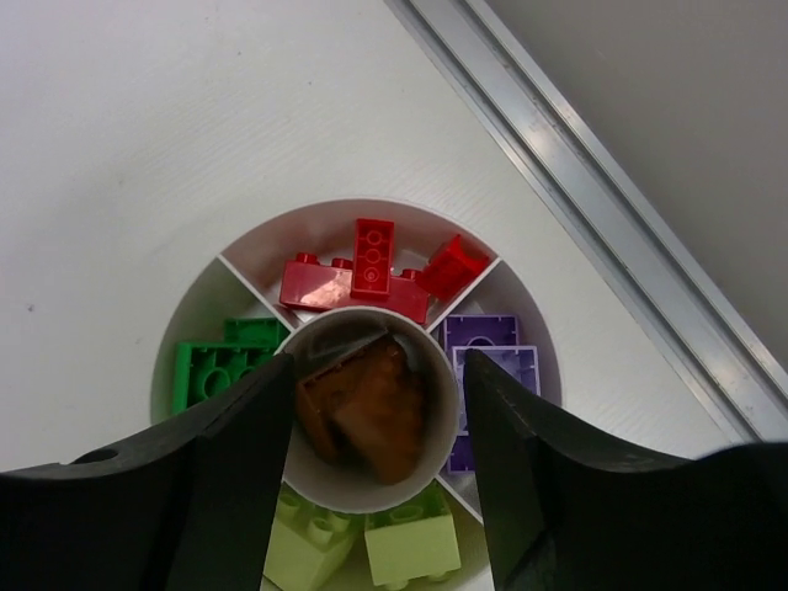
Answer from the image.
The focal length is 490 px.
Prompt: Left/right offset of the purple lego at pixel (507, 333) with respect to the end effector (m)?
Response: Right 0.054 metres

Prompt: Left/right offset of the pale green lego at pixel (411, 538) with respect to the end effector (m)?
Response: Right 0.010 metres

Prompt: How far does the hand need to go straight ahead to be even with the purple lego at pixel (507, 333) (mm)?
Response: 44 millimetres

